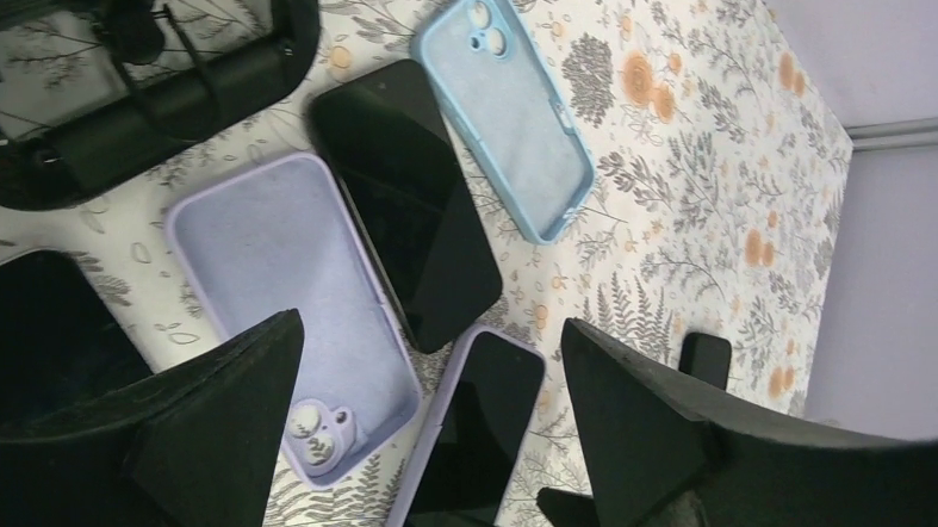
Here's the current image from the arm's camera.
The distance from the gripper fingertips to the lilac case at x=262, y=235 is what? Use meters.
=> 0.112 metres
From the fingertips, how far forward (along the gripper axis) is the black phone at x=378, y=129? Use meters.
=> 0.133 metres
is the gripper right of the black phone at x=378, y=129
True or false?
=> True
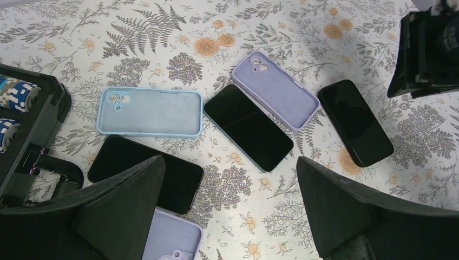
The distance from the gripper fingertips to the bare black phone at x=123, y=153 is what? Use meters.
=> 0.230 metres
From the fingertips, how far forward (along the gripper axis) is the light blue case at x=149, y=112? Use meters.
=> 0.170 metres
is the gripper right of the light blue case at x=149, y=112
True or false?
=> True
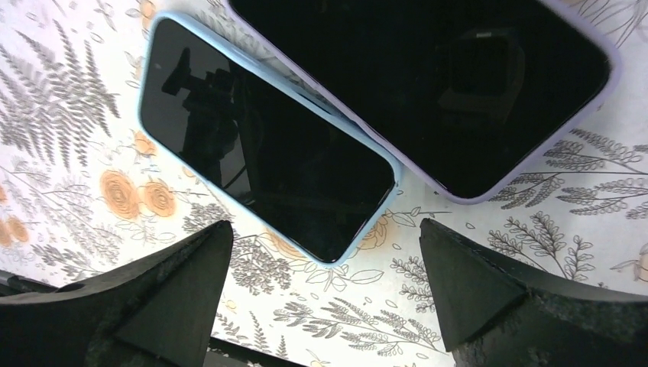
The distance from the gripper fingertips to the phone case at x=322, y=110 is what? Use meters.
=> 0.053 metres
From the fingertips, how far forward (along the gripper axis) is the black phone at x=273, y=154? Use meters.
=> 0.038 metres
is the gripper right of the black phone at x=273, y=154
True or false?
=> True
